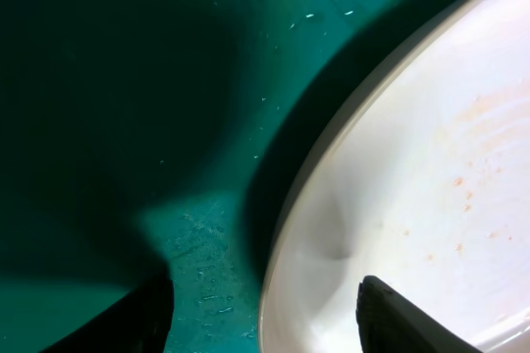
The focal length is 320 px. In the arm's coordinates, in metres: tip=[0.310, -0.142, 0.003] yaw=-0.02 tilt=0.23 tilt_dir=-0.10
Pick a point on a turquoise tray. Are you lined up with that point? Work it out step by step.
Turquoise tray: pixel (67, 117)
Spot straight below the gripper: (257, 270)
Offset right in the picture ≈ -0.042 m
Offset up in the picture ≈ 0.053 m
Picture right, in the arm's axes = (cos(yaw), sin(yaw)) = (cos(-0.02), sin(-0.02)) = (1.000, -0.020)
Picture up, in the arm's axes = (-sin(yaw), cos(yaw)) = (0.020, 1.000)
Move = offset right × picture right + offset up × picture up = -0.042 × (1.000, -0.020) + 0.053 × (0.020, 1.000) = (-0.041, 0.054) m
Target = tip + move = (0.310, -0.142) + (-0.041, 0.054) = (0.269, -0.088) m
Distance to move = √((-0.041)² + 0.054²) = 0.068 m
Lined up (within 0.02 m)? 0.068 ≥ 0.02, so no
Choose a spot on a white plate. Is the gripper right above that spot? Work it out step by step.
White plate: pixel (441, 176)
Spot straight below the gripper: (257, 270)
Offset right in the picture ≈ 0.059 m
Offset up in the picture ≈ 0.028 m
Picture right, in the arm's axes = (cos(yaw), sin(yaw)) = (cos(-0.02), sin(-0.02)) = (1.000, -0.020)
Picture up, in the arm's axes = (-sin(yaw), cos(yaw)) = (0.020, 1.000)
Move = offset right × picture right + offset up × picture up = 0.059 × (1.000, -0.020) + 0.028 × (0.020, 1.000) = (0.060, 0.027) m
Target = tip + move = (0.310, -0.142) + (0.060, 0.027) = (0.370, -0.115) m
Distance to move = √(0.060² + 0.027²) = 0.066 m
Lined up (within 0.02 m)? 0.066 ≥ 0.02, so no
